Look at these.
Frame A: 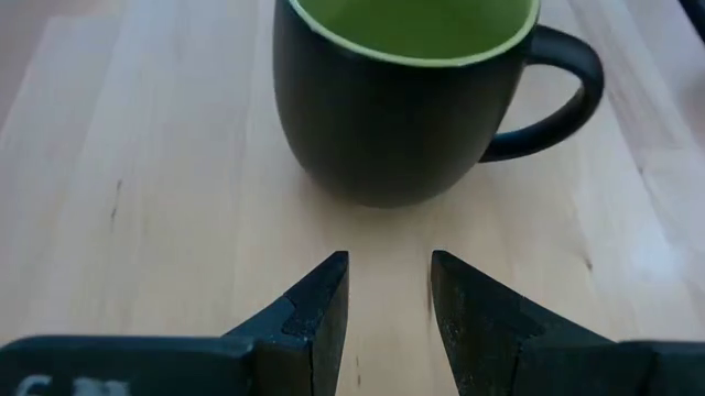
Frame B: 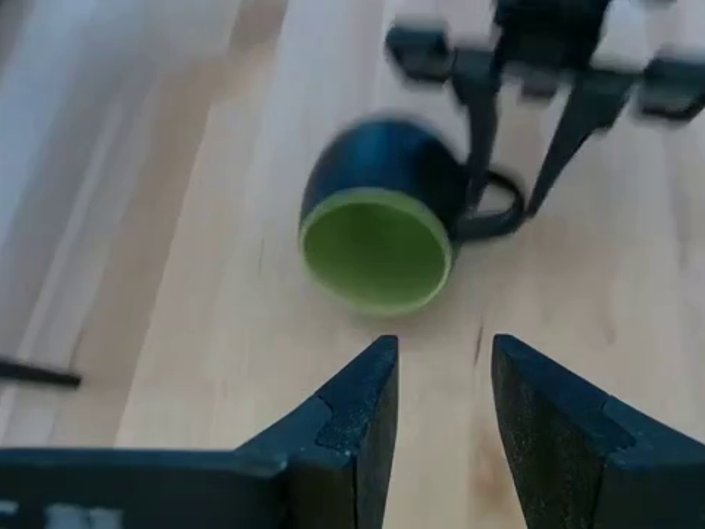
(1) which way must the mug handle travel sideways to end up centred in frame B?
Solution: left
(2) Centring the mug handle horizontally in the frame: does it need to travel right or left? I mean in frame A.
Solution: left
